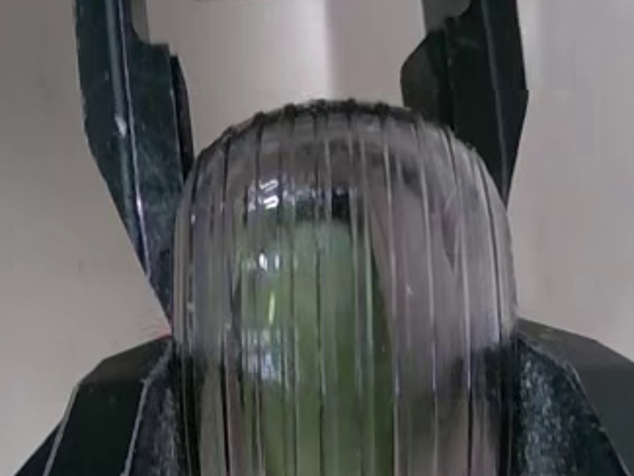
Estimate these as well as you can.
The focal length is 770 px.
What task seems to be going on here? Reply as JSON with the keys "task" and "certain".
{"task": "holding or handling a clear ribbed object with the gripper", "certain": false}

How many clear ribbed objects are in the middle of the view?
There is one clear ribbed object in the middle of the view.

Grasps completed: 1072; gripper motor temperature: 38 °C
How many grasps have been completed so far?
1072 grasps have been completed so far.

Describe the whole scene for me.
A rounded, see-through object with vertical ribs fills the centre of the view, and a green patch shows in or through it. Dark gripper parts reach in on both sides. The background is a plain pale surface.

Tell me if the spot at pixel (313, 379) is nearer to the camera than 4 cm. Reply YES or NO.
NO

